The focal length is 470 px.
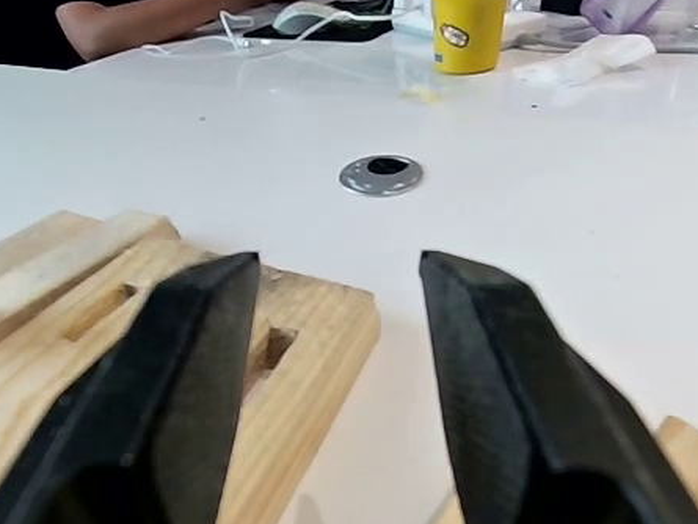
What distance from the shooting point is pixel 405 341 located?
208mm

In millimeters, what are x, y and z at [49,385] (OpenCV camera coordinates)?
(-108, 44, 167)

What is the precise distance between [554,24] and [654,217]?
464 mm

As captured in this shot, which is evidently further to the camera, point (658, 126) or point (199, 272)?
point (658, 126)

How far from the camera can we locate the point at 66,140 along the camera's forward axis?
43.4 cm

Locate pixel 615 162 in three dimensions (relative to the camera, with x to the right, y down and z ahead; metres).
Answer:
(0.174, -0.066, 0.321)

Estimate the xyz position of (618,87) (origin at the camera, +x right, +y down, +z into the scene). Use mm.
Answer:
(237, -154, 430)

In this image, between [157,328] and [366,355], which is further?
[366,355]

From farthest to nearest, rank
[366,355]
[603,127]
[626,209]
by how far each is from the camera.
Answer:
[603,127], [626,209], [366,355]

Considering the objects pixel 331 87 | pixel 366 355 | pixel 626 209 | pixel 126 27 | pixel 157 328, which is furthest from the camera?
pixel 126 27

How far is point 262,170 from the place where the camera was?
13.99 inches

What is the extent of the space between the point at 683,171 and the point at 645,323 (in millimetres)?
151

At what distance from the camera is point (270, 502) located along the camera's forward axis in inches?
5.69

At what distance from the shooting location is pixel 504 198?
0.978 feet

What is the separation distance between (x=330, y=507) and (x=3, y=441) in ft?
0.35

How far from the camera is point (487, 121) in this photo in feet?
1.30

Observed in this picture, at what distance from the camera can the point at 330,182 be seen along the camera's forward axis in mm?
331

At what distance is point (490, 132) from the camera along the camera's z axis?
14.93 inches

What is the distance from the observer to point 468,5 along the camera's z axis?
0.47m

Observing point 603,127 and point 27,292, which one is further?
point 603,127

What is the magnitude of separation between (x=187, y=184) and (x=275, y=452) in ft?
0.82

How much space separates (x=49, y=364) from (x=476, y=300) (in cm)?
16.9
